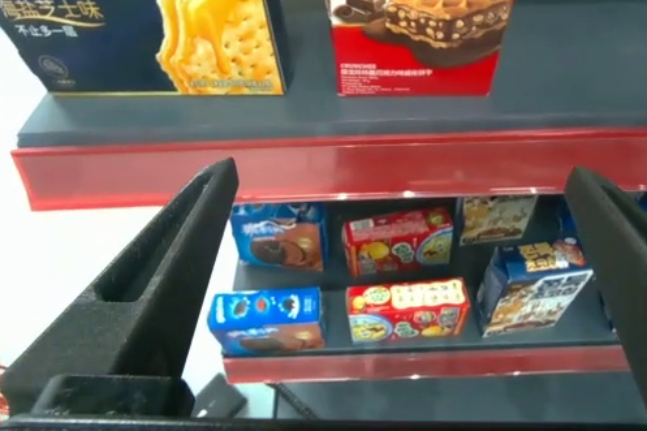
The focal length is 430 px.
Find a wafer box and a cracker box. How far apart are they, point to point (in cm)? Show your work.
Wafer box: at (419, 27), depth ~ 23.0 cm
Cracker box: at (146, 27), depth ~ 23.7 cm
Offset across the image ~ 15.2 cm
Depth offset = 23.7 - 23.0 = 0.7 cm
Distance = sqrt(offset across the image**2 + depth offset**2) = sqrt(15.2**2 + 0.7**2) = 15.2 cm
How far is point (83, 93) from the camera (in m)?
0.275
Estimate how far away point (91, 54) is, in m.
0.251
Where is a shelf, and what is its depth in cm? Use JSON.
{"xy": [628, 60], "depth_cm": 29.2}
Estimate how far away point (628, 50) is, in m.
0.300
